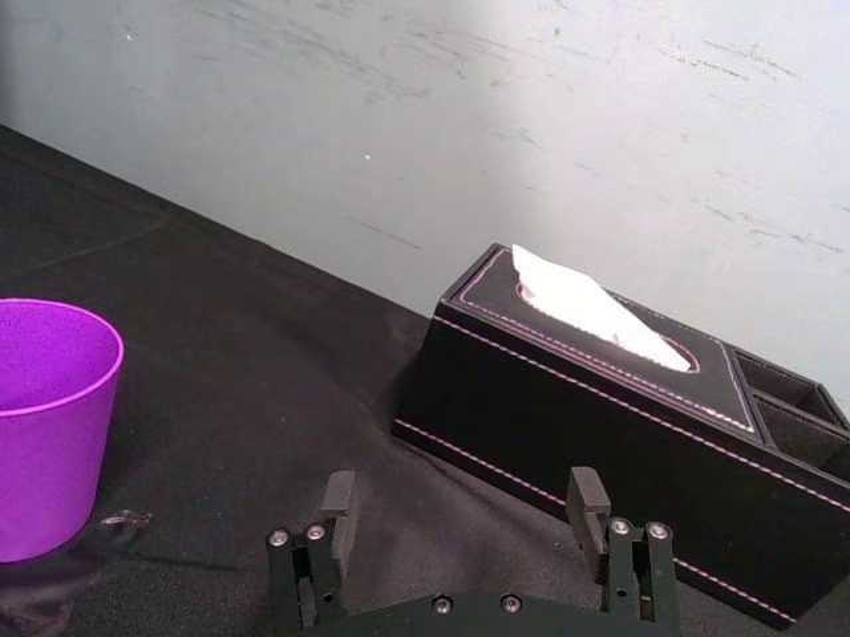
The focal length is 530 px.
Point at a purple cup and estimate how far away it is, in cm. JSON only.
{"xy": [60, 351], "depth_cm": 20.5}
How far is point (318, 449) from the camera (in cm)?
28.5
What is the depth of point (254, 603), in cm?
20.6
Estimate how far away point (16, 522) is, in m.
0.180
